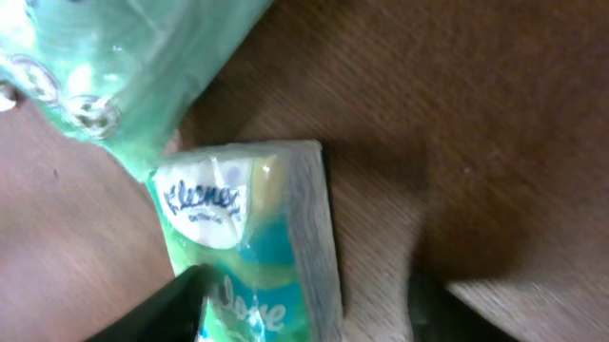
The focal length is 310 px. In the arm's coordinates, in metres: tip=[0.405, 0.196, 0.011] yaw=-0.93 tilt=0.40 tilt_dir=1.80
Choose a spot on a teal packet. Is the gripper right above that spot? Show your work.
Teal packet: at (240, 194)
Spot straight below the gripper: (301, 283)
Error right in the image ≈ -0.011 m
Error up in the image ≈ 0.032 m
Image right, in the arm's axes = (cos(yaw), sin(yaw)) = (cos(-0.93), sin(-0.93)) = (0.598, -0.802)
Image up, in the arm's axes = (-sin(yaw), cos(yaw)) = (0.802, 0.598)
Move = error right · image right + error up · image up = -0.011 · (0.598, -0.802) + 0.032 · (0.802, 0.598) = (0.019, 0.028) m
New position = tip + move = (0.405, 0.196) + (0.019, 0.028) = (0.424, 0.224) m
Distance to move = √(0.019² + 0.028²) = 0.034 m
Lined up (within 0.02 m)? 0.034 ≥ 0.02, so no
